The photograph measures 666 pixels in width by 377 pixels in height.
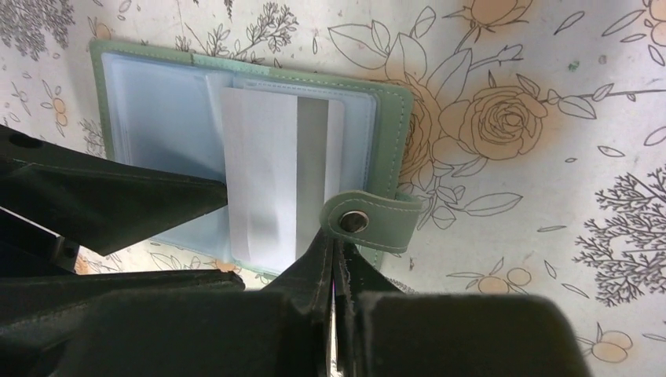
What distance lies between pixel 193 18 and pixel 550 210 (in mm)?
166

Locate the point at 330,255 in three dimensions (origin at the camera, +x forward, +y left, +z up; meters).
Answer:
(0.106, 0.002, -0.020)

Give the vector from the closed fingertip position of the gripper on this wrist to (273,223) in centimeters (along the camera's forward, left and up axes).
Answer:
(0.7, 2.8, 0.4)

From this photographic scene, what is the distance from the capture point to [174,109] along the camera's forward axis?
159 millimetres

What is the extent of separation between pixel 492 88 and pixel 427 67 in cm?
2.4

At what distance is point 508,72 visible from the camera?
4.47 inches

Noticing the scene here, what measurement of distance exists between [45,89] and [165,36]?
101 millimetres

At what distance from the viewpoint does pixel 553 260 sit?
0.127 m

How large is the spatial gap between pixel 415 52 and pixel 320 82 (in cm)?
3.9

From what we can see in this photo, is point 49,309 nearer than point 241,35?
Yes

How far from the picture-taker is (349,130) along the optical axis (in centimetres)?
13.4

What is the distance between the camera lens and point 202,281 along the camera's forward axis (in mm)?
124

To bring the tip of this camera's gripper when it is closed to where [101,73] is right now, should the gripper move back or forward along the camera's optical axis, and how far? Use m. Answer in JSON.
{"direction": "forward", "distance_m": 0.024}

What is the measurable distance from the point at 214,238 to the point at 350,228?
0.095 m

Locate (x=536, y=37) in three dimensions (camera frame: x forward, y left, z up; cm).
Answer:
(10.8, -6.4, 5.0)

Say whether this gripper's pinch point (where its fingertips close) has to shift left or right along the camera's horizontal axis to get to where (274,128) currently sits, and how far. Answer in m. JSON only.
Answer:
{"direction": "left", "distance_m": 0.025}

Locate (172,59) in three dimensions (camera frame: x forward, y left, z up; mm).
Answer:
(159, 78, 63)

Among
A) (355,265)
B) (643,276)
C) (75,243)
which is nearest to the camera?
(355,265)

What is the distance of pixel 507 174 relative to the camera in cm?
12.4

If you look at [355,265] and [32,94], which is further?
[32,94]

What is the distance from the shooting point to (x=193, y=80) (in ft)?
0.495

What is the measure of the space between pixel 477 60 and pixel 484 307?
10.6 centimetres

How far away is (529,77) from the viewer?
112 mm

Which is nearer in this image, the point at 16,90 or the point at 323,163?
the point at 323,163

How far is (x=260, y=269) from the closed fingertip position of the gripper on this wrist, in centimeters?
4.8

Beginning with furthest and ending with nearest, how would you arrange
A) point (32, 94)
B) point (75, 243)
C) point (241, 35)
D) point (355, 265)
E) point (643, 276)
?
point (32, 94) → point (75, 243) → point (241, 35) → point (643, 276) → point (355, 265)

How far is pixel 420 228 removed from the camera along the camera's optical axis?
0.142 meters
